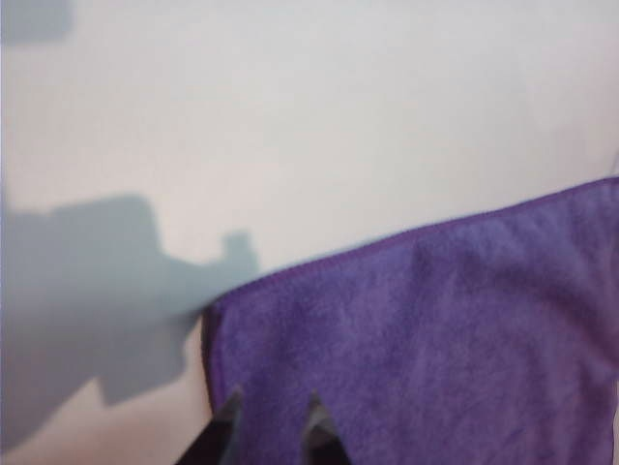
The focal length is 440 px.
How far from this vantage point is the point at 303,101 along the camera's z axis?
0.532ft

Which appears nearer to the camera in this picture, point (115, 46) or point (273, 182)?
point (115, 46)

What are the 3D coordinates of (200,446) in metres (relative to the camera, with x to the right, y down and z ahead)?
(-0.021, 0.038, 0.078)

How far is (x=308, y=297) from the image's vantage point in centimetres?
16.7

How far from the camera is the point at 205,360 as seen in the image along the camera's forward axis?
15.5cm

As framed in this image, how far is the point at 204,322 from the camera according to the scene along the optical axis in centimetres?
15.5

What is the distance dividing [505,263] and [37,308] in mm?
200

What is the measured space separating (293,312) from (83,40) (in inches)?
4.32

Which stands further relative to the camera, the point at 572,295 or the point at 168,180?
the point at 572,295

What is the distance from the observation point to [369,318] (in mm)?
182

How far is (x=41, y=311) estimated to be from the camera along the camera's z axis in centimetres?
12.9

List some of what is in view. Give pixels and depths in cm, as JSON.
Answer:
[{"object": "cloth", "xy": [435, 329], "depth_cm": 20.7}]

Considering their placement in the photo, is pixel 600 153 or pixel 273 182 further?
pixel 600 153

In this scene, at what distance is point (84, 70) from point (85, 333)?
7.8 cm

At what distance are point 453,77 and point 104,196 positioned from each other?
0.504 ft

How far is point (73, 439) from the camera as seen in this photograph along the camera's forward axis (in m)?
0.14

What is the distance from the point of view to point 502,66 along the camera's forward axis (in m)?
0.21

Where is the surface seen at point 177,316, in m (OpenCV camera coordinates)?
(-0.048, 0.028, 0.150)
